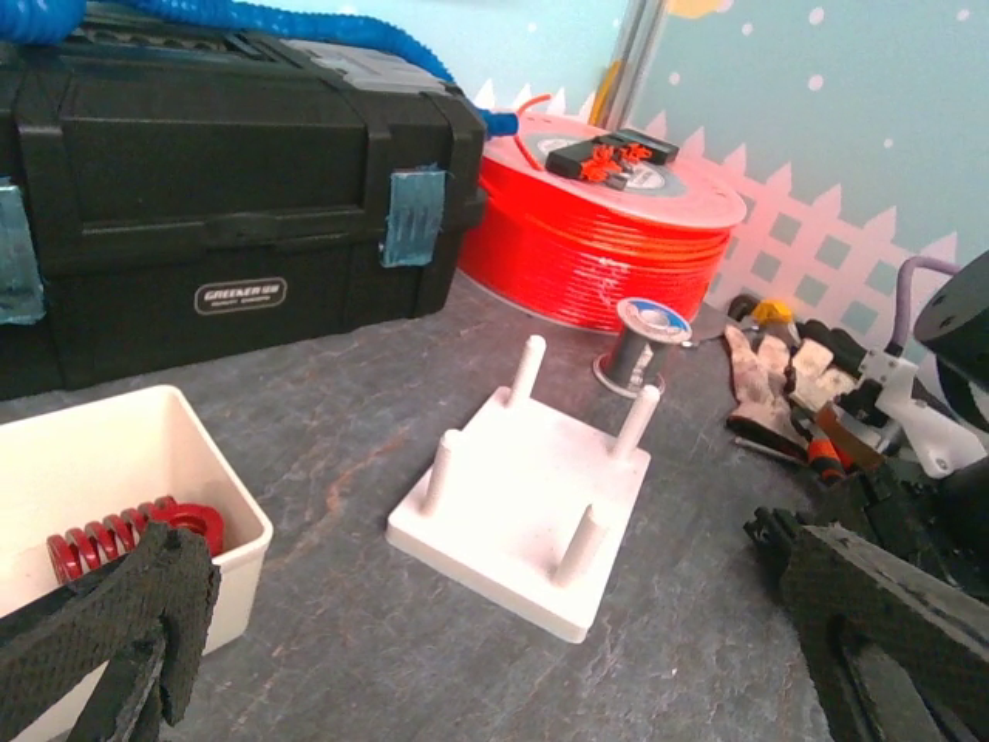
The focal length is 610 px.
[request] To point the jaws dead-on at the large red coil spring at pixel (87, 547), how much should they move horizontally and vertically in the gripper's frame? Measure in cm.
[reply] 18.3 cm left / 10.6 cm down.
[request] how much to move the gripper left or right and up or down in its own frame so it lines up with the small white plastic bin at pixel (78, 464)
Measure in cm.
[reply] 19.9 cm left / 8.3 cm down.
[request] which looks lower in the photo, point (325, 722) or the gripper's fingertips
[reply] Point (325, 722).
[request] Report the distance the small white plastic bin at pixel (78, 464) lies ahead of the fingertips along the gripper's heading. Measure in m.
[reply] ~0.157 m.
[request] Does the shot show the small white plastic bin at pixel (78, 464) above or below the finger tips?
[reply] Above.
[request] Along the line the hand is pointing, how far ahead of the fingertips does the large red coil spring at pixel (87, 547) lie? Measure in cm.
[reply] ~12.7 cm.
